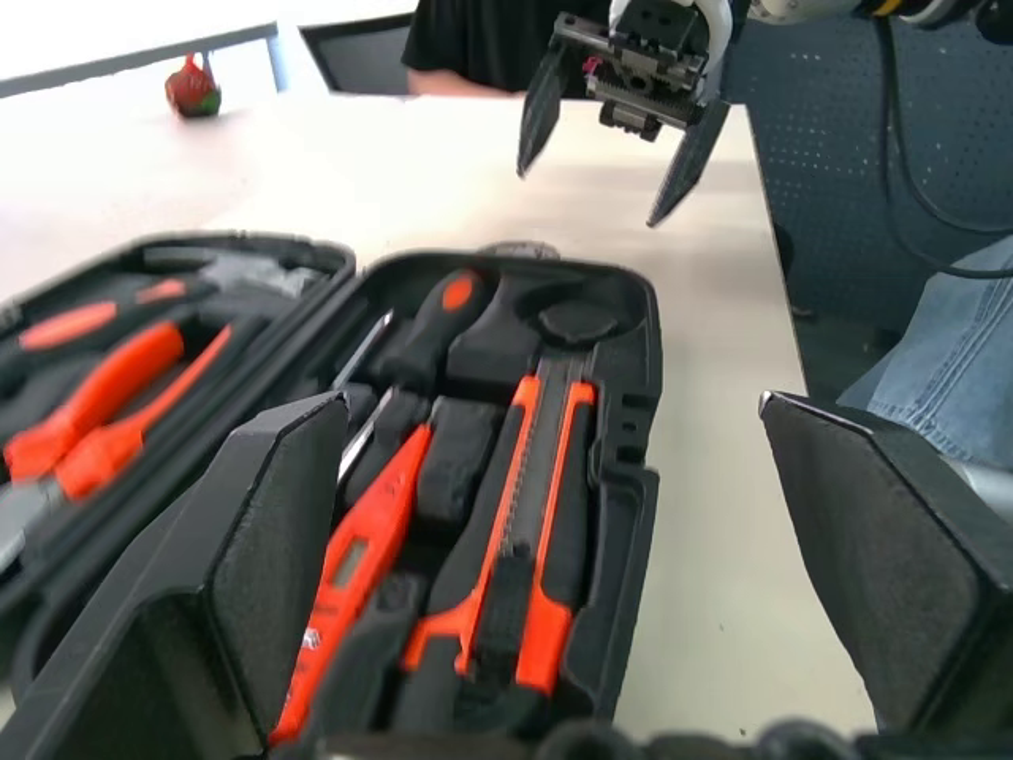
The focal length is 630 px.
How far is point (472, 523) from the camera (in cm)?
18.9
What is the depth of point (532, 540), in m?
0.18
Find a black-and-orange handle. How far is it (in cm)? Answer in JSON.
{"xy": [440, 653], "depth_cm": 15.5}
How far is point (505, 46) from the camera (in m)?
0.90
